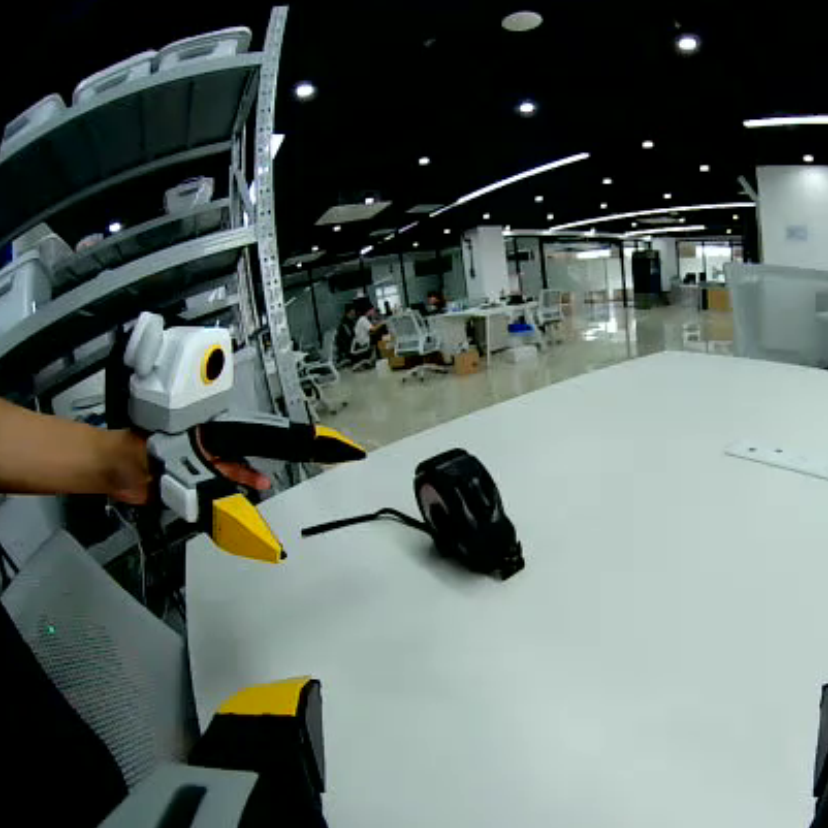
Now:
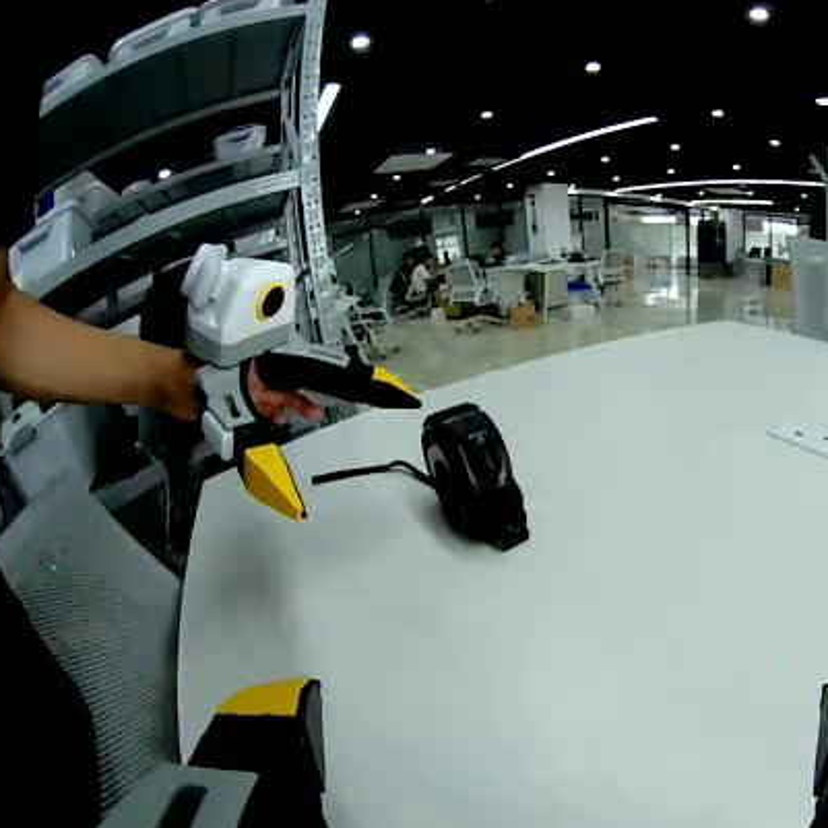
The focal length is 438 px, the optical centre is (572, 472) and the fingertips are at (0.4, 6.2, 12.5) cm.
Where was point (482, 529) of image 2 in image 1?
[481, 562]
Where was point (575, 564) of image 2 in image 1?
[566, 590]
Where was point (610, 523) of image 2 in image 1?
[594, 547]
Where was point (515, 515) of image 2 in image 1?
[509, 547]
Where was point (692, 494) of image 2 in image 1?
[666, 513]
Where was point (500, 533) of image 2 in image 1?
[498, 564]
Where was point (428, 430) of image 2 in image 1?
[421, 476]
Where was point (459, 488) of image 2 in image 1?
[457, 526]
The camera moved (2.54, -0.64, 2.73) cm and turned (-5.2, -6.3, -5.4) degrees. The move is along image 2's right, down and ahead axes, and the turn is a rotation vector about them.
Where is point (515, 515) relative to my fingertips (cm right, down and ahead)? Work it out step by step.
In image 1: (509, 547)
Lens distortion: small
Corrected for the turn = (509, 547) rotated by (5.2, 6.3, 5.4) degrees = (553, 502)
Shift in x = 553 − 515 = 38 px
Pixels from centre = 553 − 572 = -19 px
Depth = (focal length × move right − pixels from centre × move ahead) / shift = (438 × 2.54 − (-19) × 2.73) / 38 = (1112.52 − (-51.87)) / 38 = 1164.39 / 38 = 30.6 cm
Right of the camera = (x − centre x) × depth / focal length = (515 − 572) × 30.6 / 438 = -4.0 cm
Down from the camera = (y − centre y) × depth / focal length = (515 − 472) × 30.6 / 438 = 3.0 cm
Offset = (right, down, depth) − fingertips = (-4.0, 3.0, 30.6) − (0.4, 6.2, 12.5) = (-4.4, -3.2, 18.1) cm
Would closing now pinch that exact spot? no
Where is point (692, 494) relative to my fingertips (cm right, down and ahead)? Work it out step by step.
In image 1: (666, 513)
Lens distortion: too large to triangulate
Estimated depth ≈ 34.2 cm
Right of the camera ≈ 9.6 cm
Down from the camera ≈ 1.8 cm
Offset = (right, down, depth) − fingertips = (9.6, 1.8, 34.2) − (0.4, 6.2, 12.5) = (9.2, -4.4, 21.7) cm
Would closing now pinch that exact spot? no
